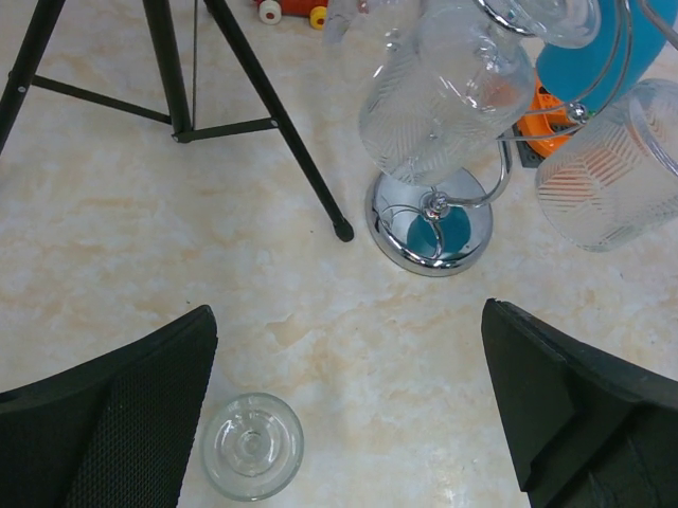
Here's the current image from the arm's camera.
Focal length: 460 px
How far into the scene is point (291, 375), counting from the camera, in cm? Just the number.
43.2

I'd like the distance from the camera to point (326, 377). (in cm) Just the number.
43.7

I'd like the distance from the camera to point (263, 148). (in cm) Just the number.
51.9

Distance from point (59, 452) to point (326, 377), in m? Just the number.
0.378

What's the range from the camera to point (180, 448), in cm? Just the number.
11.8

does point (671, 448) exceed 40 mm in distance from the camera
Yes

